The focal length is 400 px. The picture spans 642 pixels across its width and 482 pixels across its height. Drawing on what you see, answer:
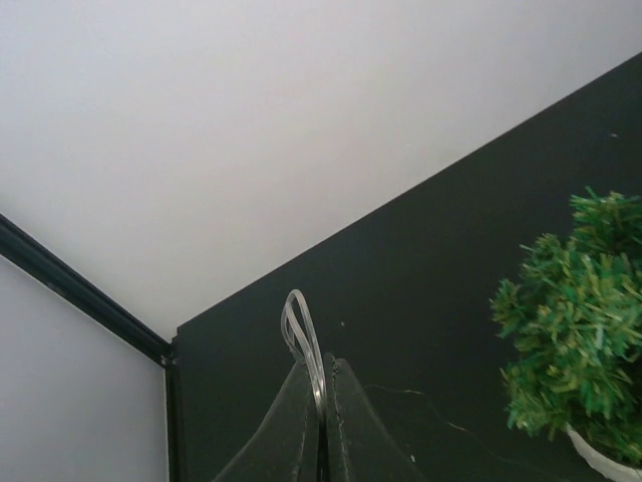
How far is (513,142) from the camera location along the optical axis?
68.7 cm

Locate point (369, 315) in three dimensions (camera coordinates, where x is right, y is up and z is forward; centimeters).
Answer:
(6.8, -10.4, 56.9)

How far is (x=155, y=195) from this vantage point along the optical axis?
0.569m

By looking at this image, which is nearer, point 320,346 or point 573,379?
point 573,379

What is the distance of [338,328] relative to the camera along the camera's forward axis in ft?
1.885

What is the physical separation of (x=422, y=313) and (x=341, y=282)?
0.147m

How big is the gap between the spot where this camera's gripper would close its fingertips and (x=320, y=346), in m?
0.485

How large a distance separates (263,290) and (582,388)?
1.756 ft

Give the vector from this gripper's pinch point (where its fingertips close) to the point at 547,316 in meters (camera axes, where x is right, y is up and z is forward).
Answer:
(0.121, -0.007, 0.115)

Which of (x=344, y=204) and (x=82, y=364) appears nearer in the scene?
(x=82, y=364)

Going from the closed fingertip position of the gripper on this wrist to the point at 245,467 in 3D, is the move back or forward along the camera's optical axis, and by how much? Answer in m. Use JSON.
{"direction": "back", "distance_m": 0.044}

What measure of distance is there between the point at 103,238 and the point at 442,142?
22.40 inches

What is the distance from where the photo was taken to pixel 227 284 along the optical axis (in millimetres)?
702

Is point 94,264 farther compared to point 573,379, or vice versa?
point 94,264

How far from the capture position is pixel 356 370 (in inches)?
20.44

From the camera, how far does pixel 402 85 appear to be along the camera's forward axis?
599 millimetres

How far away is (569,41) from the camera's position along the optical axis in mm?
653

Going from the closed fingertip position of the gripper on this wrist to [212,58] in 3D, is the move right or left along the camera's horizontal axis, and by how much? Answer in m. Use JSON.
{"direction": "left", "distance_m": 0.140}

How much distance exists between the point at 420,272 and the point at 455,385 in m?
0.177

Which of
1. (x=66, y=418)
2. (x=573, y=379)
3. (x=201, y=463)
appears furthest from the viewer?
(x=201, y=463)

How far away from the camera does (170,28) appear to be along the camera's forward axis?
0.462 m

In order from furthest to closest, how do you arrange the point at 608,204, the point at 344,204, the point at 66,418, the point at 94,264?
the point at 344,204 → the point at 94,264 → the point at 66,418 → the point at 608,204

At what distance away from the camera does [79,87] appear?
46.5 centimetres

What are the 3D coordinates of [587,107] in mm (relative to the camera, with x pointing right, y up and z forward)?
(458, 234, 672)

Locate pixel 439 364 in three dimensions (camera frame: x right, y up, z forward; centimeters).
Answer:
(14.4, -14.7, 47.9)

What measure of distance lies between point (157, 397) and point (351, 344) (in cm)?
35.6

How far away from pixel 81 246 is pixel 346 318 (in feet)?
1.326
